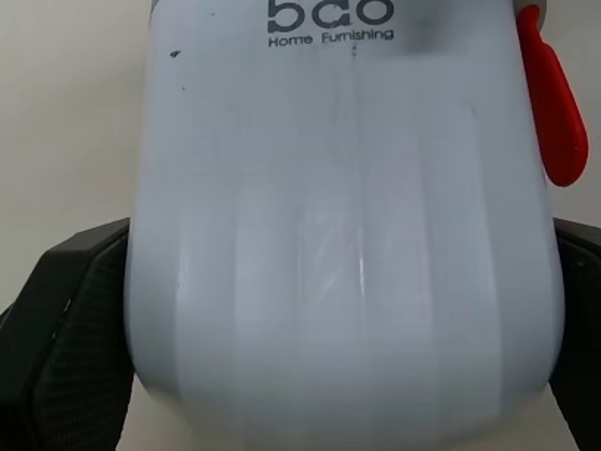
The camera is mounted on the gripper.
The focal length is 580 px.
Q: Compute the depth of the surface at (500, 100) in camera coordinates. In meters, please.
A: 0.083 m
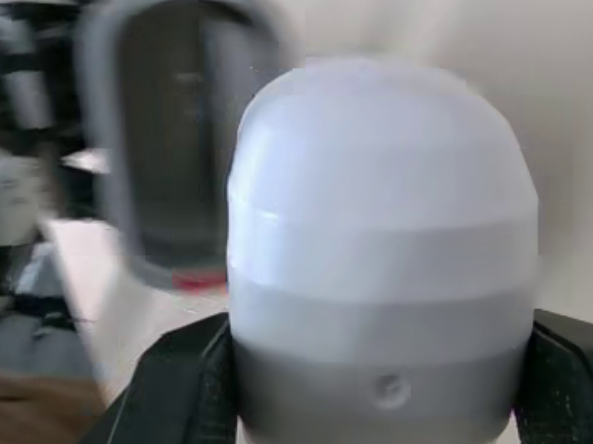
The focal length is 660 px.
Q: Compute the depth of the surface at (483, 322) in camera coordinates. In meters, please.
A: 0.079 m
